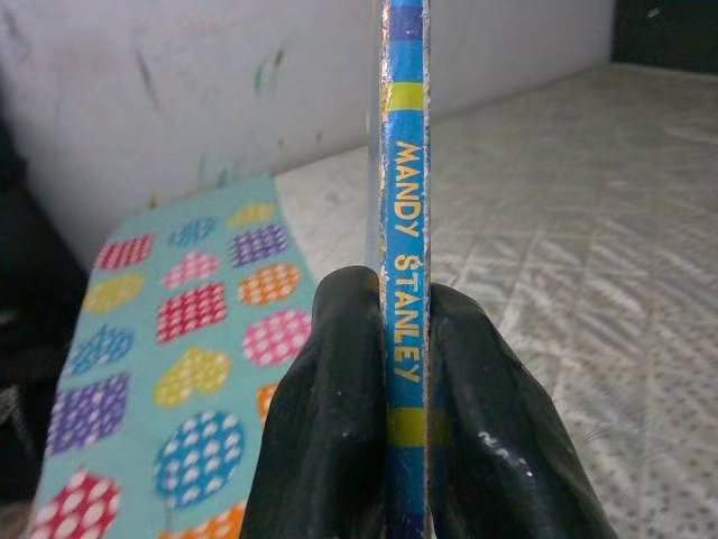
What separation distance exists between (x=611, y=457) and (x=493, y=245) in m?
0.427

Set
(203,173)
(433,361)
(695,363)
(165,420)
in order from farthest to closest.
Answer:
(203,173), (165,420), (695,363), (433,361)

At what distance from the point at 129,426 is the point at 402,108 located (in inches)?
28.54

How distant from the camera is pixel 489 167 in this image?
1087mm

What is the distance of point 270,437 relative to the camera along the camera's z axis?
0.206 feet

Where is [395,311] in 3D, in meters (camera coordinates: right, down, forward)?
(0.005, 0.007, 0.076)

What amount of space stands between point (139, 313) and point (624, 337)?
32.58 inches

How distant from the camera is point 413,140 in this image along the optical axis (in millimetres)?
83

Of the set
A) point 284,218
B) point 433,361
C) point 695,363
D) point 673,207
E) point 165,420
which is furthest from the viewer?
point 284,218

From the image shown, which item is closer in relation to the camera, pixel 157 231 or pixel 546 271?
pixel 546 271

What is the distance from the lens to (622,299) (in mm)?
657

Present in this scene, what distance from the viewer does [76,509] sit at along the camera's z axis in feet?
1.869

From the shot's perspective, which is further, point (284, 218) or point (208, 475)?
point (284, 218)

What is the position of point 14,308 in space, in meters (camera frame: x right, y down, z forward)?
(-0.752, 0.087, 0.977)

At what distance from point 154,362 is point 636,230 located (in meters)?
0.848

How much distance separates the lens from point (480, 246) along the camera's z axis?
835 millimetres

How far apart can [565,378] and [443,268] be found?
0.296 m

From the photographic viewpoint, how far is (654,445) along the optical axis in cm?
48.0

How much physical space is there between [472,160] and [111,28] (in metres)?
0.924

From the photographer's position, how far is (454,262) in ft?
2.669

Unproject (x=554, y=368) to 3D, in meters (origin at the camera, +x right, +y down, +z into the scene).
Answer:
(0.245, 0.130, 0.584)

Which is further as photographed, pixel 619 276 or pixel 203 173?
pixel 203 173

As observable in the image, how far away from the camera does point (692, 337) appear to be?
57.8 centimetres
